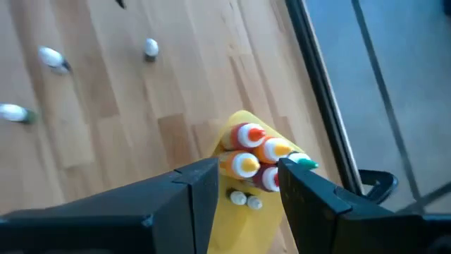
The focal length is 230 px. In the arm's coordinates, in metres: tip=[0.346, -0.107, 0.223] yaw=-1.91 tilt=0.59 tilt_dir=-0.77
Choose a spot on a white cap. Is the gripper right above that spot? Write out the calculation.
White cap: at (238, 198)
Going straight down, the gripper lands at: (193, 166)
Error right in the picture ≈ 0.060 m
Error up in the picture ≈ -0.044 m
Picture right, in the arm's axes = (cos(yaw), sin(yaw)) = (cos(-1.91), sin(-1.91)) = (-0.333, -0.943)
Picture up, in the arm's axes = (-sin(yaw), cos(yaw)) = (0.943, -0.333)
Move = error right · picture right + error up · picture up = 0.060 · (-0.333, -0.943) + (-0.044) · (0.943, -0.333) = (-0.061, -0.042) m
Target = tip + move = (0.346, -0.107) + (-0.061, -0.042) = (0.285, -0.149) m
Distance to move = √((-0.061)² + (-0.042)²) = 0.074 m
Lined up (within 0.02 m)? 0.074 ≥ 0.02, so no
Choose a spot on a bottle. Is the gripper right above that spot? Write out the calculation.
Bottle: at (238, 162)
Going straight down, the gripper lands at: (193, 166)
Error right in the picture ≈ 0.039 m
Error up in the picture ≈ 0.004 m
Picture right, in the arm's axes = (cos(yaw), sin(yaw)) = (cos(-1.91), sin(-1.91)) = (-0.333, -0.943)
Picture up, in the arm's axes = (-sin(yaw), cos(yaw)) = (0.943, -0.333)
Move = error right · picture right + error up · picture up = 0.039 · (-0.333, -0.943) + 0.004 · (0.943, -0.333) = (-0.009, -0.038) m
Target = tip + move = (0.346, -0.107) + (-0.009, -0.038) = (0.337, -0.145) m
Distance to move = √((-0.009)² + (-0.038)²) = 0.039 m
Lined up (within 0.02 m)? 0.039 ≥ 0.02, so no
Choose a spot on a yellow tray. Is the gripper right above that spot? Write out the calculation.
Yellow tray: at (244, 226)
Going straight down, the gripper lands at: (193, 166)
Error right in the picture ≈ 0.083 m
Error up in the picture ≈ -0.092 m
Picture right, in the arm's axes = (cos(yaw), sin(yaw)) = (cos(-1.91), sin(-1.91)) = (-0.333, -0.943)
Picture up, in the arm's axes = (-sin(yaw), cos(yaw)) = (0.943, -0.333)
Move = error right · picture right + error up · picture up = 0.083 · (-0.333, -0.943) + (-0.092) · (0.943, -0.333) = (-0.114, -0.048) m
Target = tip + move = (0.346, -0.107) + (-0.114, -0.048) = (0.232, -0.155) m
Distance to move = √((-0.114)² + (-0.048)²) = 0.124 m
Lined up (within 0.02 m)? 0.124 ≥ 0.02, so no
